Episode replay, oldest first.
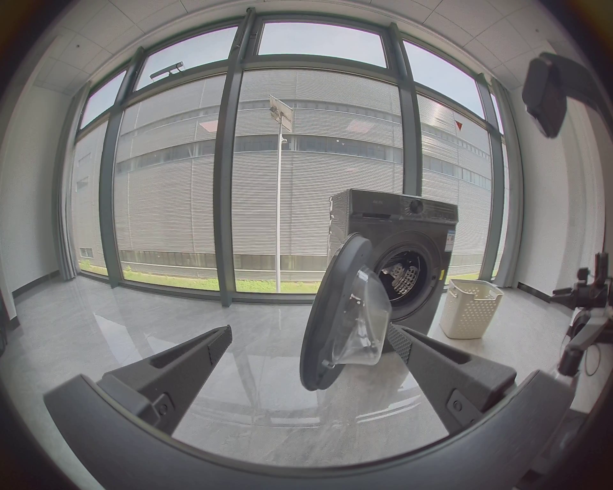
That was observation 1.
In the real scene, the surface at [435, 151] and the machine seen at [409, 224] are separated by 44 inches, point to point.
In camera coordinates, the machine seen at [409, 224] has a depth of 24 inches.
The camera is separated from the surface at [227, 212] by 44 inches.
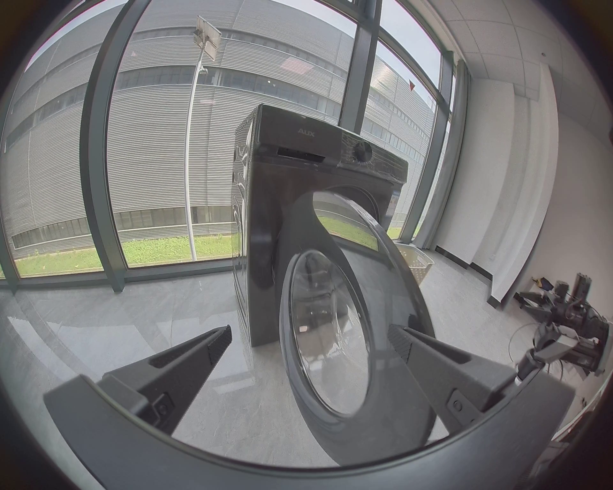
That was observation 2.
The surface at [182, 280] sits 34 inches from the camera.
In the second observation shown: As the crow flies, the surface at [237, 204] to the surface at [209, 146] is 22 inches.
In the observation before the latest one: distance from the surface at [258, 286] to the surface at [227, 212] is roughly 25 inches
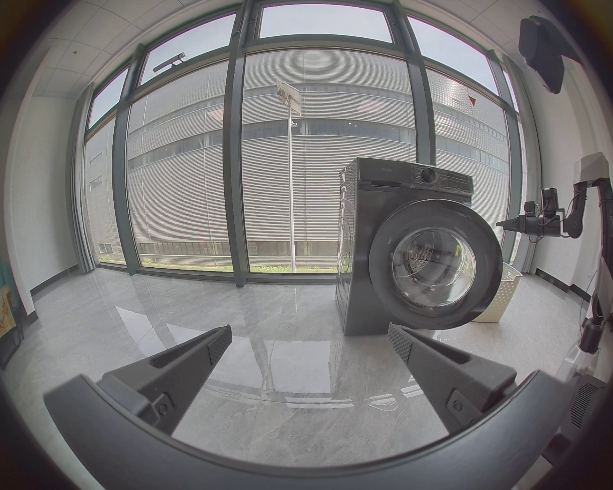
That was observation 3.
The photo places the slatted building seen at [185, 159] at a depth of 43 inches.
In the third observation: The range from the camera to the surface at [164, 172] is 44 inches.
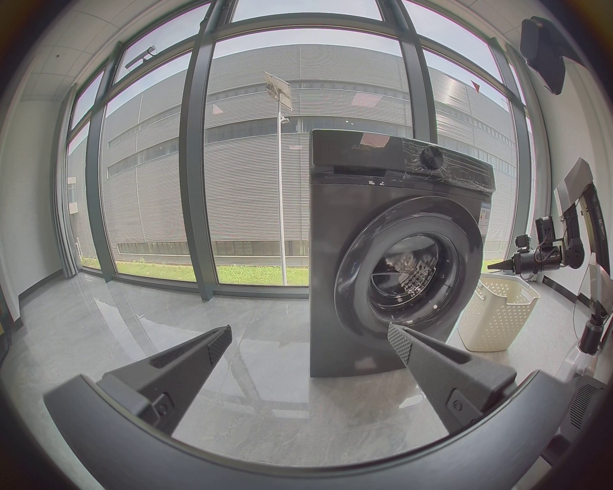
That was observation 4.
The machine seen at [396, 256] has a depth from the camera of 16 inches.
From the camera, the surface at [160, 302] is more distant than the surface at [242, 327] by 5 inches.
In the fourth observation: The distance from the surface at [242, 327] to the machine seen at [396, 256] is 33 inches.
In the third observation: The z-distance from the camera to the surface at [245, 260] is 51 inches.
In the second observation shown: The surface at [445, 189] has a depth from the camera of 69 inches.
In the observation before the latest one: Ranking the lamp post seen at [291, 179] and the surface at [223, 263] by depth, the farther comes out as the surface at [223, 263].
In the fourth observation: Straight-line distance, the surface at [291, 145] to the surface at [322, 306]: 35 inches.
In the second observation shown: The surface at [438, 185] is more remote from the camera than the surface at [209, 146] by 41 inches.
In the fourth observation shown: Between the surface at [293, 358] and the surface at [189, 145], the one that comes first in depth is the surface at [293, 358].
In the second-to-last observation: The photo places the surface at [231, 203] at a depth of 42 inches.
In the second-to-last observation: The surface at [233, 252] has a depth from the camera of 46 inches.
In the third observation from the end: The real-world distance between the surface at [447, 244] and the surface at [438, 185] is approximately 34 inches.
